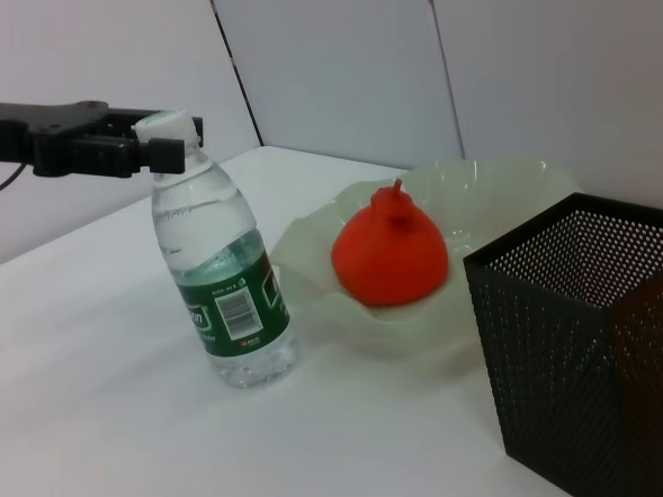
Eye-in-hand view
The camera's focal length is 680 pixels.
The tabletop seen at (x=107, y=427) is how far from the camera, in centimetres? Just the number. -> 45.4
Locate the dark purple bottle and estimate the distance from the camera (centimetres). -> Not in this picture
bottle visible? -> Yep
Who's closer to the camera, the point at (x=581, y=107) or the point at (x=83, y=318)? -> point at (x=581, y=107)
